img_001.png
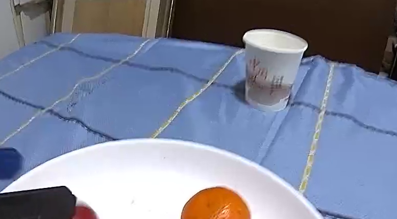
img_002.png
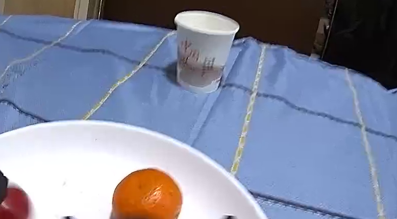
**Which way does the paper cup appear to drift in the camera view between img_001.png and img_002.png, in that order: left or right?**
left

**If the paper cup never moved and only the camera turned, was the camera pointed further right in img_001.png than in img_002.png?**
no

